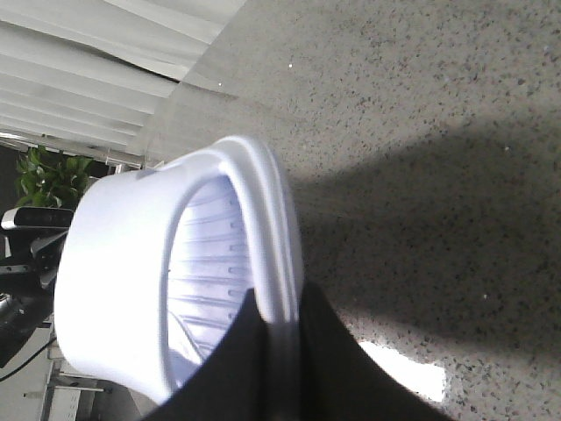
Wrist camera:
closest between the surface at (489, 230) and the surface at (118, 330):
surface at (118, 330)
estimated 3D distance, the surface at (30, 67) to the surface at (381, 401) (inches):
46.3
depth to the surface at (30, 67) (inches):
39.8
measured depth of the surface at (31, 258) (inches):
16.8
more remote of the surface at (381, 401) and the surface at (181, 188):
surface at (181, 188)
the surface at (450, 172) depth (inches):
9.1
